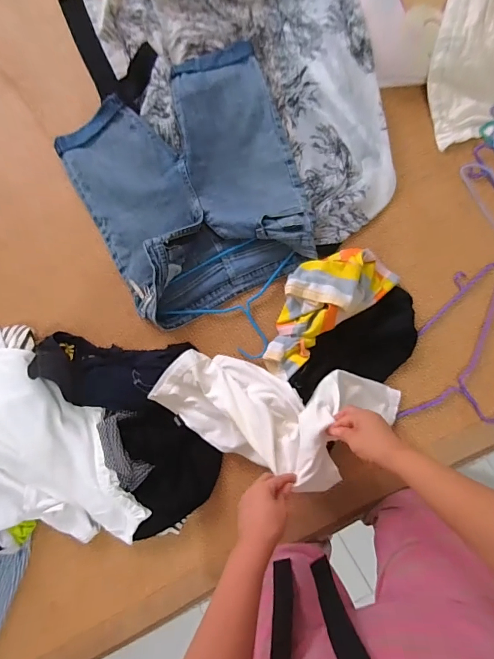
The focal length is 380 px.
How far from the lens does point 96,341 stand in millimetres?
764

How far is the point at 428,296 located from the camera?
2.354 feet

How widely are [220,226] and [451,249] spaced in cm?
43.9

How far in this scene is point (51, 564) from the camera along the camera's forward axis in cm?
75.2

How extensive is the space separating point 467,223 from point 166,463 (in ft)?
2.385

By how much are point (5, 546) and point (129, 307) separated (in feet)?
1.684

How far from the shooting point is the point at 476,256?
704 mm

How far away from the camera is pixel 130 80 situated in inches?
30.17

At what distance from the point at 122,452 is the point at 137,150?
579 mm

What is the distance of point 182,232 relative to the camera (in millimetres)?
721

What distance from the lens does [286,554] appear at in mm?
683

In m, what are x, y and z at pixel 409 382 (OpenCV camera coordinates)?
(0.305, 0.100, 0.711)

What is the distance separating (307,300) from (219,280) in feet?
0.583

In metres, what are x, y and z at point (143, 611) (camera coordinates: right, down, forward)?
(-0.206, 0.563, 0.753)

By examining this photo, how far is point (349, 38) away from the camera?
68.7 cm

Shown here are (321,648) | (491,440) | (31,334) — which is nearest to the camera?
(321,648)

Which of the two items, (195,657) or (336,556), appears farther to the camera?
(336,556)

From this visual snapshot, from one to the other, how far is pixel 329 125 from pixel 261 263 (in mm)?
294

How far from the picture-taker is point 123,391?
728 mm

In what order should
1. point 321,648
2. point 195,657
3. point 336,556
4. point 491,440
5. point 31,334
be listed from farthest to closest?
point 336,556 > point 31,334 > point 491,440 > point 321,648 > point 195,657

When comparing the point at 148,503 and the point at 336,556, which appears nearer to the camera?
the point at 148,503

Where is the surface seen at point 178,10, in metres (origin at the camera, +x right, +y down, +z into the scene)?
(-0.139, -0.652, 0.773)
